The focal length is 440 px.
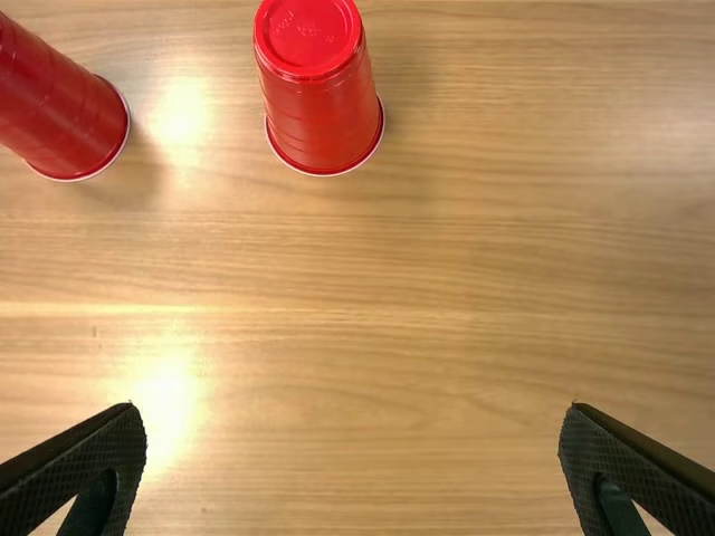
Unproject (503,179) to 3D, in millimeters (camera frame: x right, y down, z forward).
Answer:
(122, -72, 344)

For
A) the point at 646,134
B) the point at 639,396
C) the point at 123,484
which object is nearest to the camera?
the point at 123,484

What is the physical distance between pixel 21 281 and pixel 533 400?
41.1 centimetres

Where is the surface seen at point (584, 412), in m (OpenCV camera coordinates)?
(0.047, 0.029, 0.086)

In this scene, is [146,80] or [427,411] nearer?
[427,411]

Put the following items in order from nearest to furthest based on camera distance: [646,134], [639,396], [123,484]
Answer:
[123,484] → [639,396] → [646,134]

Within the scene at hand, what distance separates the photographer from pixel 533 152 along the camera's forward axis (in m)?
0.346

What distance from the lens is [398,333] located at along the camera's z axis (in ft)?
1.089

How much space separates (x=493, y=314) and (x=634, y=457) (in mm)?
270

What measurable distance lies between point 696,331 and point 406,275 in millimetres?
225

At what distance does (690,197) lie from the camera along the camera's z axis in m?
0.339

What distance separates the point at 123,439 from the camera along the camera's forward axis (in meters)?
0.087

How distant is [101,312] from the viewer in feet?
1.112

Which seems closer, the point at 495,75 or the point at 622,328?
the point at 622,328

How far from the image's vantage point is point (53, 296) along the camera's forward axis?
1.120ft

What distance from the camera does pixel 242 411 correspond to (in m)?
0.327

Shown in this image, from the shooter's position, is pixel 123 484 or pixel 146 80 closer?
pixel 123 484

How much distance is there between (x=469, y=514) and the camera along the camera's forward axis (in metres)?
0.315

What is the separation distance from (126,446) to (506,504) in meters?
0.309

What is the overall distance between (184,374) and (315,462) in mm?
120

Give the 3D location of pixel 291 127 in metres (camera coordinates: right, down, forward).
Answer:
(-0.040, -0.096, 0.293)

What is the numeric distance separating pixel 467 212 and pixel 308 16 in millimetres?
181

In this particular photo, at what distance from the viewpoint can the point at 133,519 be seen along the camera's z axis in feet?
1.048
